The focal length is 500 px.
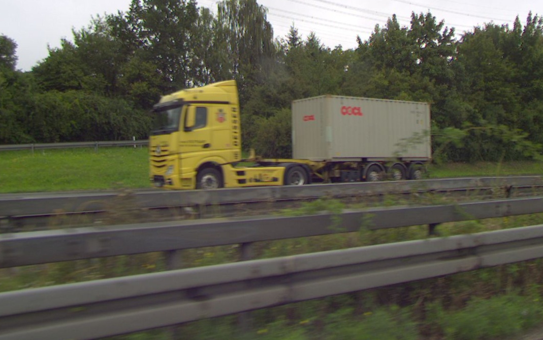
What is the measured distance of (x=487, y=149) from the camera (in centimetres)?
4417

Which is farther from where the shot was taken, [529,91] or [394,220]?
[529,91]

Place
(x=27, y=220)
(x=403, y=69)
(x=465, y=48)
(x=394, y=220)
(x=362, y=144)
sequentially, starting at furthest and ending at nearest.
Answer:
(x=465, y=48) → (x=403, y=69) → (x=362, y=144) → (x=27, y=220) → (x=394, y=220)

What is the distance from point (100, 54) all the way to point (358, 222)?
47991 mm

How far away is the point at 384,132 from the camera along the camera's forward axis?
71.4 ft

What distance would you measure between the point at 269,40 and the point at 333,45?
18.5 metres

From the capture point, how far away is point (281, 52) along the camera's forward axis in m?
56.1

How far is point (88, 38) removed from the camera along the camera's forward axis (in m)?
46.9

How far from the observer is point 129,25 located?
4937 centimetres

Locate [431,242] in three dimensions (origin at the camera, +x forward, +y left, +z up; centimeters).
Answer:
(420, -130, -56)

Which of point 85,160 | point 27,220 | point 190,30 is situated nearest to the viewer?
point 27,220

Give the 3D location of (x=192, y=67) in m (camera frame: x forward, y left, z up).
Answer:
(52.38, 8.45, 10.50)

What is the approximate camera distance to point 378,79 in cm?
3910

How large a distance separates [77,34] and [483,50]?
37178 mm

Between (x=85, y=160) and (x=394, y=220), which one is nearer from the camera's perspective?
(x=394, y=220)

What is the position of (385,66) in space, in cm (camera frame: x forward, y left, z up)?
(4284, -976, 854)

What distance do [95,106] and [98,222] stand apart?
1589 inches

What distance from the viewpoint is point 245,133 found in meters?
17.9

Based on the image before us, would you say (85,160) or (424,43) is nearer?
(85,160)

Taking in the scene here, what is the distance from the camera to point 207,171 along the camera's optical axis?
17.4 m

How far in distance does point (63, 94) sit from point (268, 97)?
95.1ft

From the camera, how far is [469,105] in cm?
4083

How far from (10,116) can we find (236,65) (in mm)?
23172
